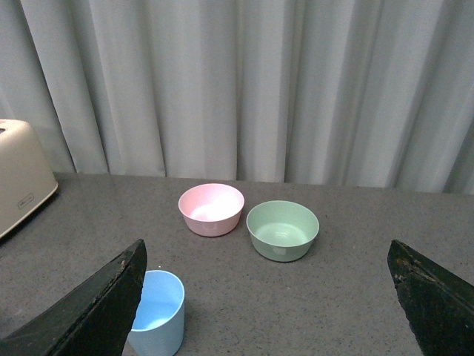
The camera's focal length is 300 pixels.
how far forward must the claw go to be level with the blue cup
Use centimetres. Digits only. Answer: 10.3
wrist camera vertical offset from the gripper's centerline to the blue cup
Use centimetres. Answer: down: 21.5
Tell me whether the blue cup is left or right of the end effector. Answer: left
